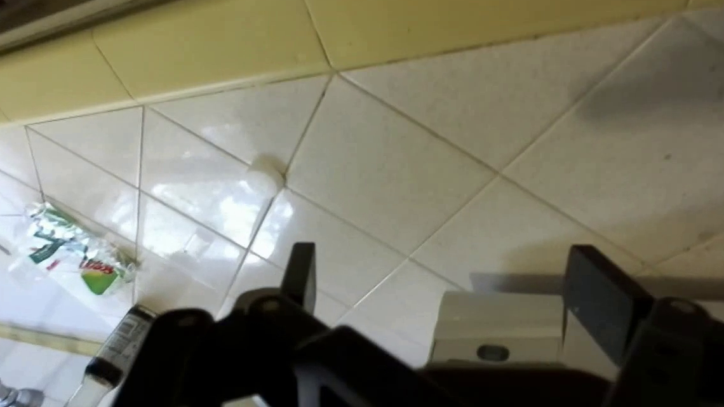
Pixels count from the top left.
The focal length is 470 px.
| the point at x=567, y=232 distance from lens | 28 centimeters |
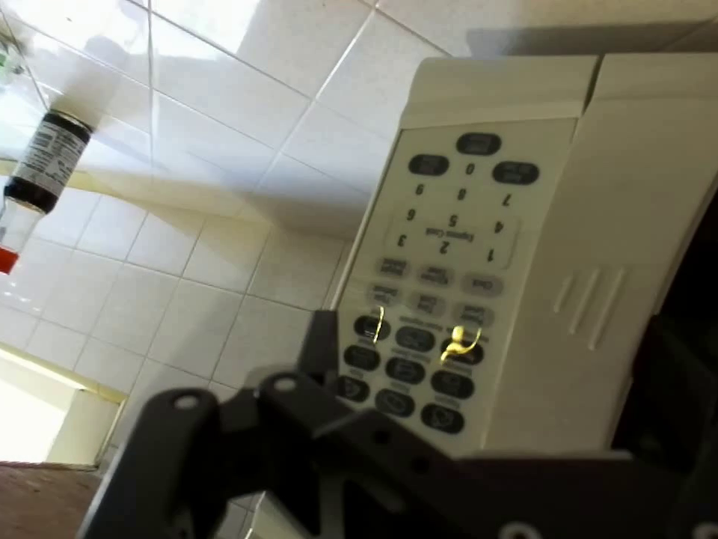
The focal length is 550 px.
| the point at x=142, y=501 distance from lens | 8 centimeters |
